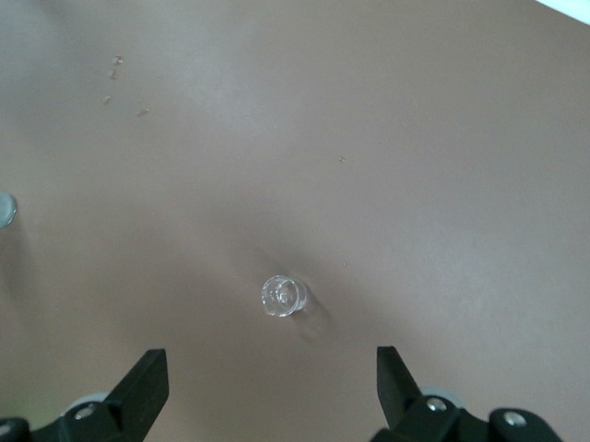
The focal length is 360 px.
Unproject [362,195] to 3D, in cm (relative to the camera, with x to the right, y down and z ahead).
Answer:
(9.0, -3.7, 49.3)

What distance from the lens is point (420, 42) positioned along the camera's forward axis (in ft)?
1.645

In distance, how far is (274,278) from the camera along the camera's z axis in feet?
1.677

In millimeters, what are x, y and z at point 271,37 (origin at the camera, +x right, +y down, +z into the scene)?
(-42, -300, 574)

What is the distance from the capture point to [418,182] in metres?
0.473

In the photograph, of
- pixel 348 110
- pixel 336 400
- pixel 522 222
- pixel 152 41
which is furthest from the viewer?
pixel 152 41

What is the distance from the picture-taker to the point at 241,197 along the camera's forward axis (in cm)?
54.6

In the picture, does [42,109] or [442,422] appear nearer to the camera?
[442,422]

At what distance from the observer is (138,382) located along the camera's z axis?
0.396 ft

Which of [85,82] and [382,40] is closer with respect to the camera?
[382,40]

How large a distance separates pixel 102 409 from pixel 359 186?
1.408ft

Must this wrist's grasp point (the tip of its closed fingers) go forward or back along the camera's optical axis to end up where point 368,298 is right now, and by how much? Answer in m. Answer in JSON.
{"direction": "forward", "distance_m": 0.305}

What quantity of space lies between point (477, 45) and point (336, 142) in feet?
0.743

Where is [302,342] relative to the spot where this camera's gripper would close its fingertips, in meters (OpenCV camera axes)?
(0.018, 0.103, 0.322)

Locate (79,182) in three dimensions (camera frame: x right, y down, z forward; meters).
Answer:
(-0.397, -0.073, 0.646)

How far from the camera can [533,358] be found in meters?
0.406

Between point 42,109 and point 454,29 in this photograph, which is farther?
point 42,109

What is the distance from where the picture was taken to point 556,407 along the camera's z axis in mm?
393

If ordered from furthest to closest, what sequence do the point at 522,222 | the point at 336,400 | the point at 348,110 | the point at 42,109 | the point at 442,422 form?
the point at 42,109
the point at 348,110
the point at 336,400
the point at 522,222
the point at 442,422

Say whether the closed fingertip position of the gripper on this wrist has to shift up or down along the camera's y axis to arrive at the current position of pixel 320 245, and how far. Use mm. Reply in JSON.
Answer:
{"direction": "up", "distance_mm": 28}

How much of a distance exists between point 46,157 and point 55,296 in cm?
27.1

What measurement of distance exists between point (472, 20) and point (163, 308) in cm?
61.3

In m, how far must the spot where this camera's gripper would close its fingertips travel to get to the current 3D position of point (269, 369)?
0.361

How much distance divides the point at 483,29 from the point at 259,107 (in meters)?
0.332

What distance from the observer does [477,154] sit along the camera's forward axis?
45.8 centimetres

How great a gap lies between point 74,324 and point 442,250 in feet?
1.966

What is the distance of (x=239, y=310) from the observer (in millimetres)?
519
